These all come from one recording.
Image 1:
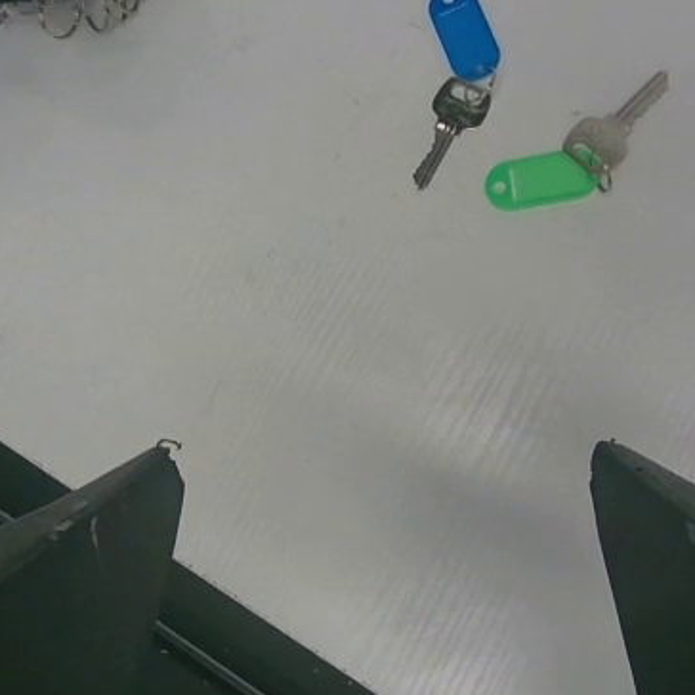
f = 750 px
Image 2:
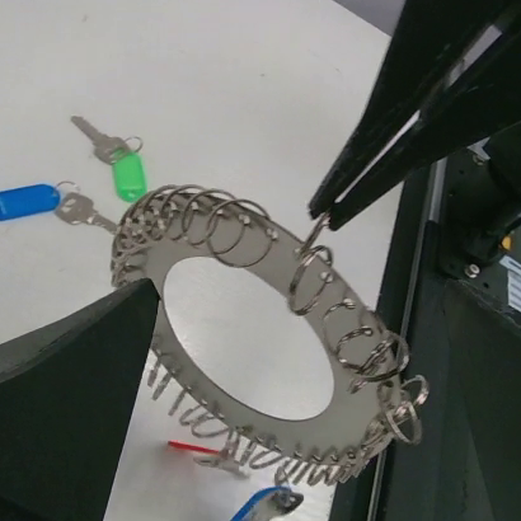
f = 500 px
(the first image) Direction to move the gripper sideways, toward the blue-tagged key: right.
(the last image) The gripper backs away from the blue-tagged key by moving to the right.
